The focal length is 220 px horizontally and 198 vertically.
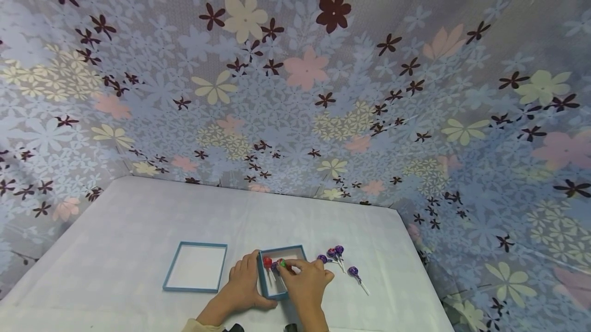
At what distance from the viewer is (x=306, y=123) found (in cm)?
55.4

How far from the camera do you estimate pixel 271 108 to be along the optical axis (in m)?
0.521

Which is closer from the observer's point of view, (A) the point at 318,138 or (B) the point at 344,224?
(A) the point at 318,138

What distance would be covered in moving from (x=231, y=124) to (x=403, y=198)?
65.1 centimetres

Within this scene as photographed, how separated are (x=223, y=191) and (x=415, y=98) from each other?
0.649m

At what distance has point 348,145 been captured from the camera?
630 millimetres

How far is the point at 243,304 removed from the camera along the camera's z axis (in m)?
0.475

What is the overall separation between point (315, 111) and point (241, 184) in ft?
1.356

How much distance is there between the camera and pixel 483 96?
0.519m

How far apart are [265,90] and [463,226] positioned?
0.667 m

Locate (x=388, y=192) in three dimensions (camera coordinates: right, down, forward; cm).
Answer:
(35.6, 10.6, 79.9)

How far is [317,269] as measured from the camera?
49.5 cm

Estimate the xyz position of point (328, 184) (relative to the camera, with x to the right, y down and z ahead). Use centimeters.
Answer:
(13.8, 7.2, 77.1)

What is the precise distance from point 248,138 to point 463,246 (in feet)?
2.220

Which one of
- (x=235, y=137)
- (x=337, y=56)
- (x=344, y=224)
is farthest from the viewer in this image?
(x=344, y=224)

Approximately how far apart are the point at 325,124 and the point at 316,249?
413 mm

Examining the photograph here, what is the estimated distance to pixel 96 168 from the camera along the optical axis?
663mm

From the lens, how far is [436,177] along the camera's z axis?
0.675 metres

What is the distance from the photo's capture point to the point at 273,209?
77.3cm

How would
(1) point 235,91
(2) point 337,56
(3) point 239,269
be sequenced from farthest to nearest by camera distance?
(3) point 239,269 → (1) point 235,91 → (2) point 337,56

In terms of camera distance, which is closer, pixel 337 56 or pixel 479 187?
pixel 337 56

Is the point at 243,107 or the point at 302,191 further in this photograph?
the point at 302,191

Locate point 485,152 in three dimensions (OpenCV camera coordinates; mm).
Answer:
(481, -34, 546)
